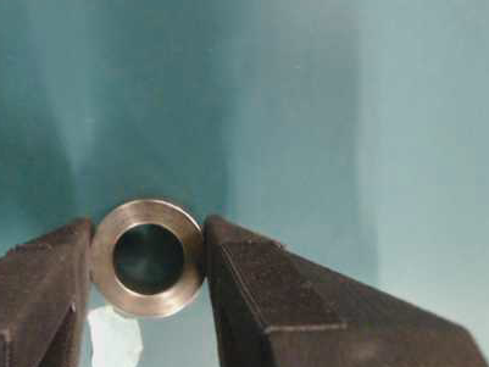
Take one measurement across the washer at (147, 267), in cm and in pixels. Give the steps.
True size ≈ 2.6 cm
Endpoints: (147, 199), (147, 316)
Size in pixels = 316 − 199 = 117 px
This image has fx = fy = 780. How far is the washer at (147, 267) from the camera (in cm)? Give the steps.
Depth = focal length × true size ÷ size in pixels = 780 × 2.6 ÷ 117 = 17.3 cm
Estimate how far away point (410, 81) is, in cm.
16.3
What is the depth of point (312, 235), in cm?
16.7
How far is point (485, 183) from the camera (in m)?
0.166
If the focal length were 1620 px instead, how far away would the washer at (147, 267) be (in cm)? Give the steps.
Depth = focal length × true size ÷ size in pixels = 1620 × 2.6 ÷ 117 = 36.0 cm
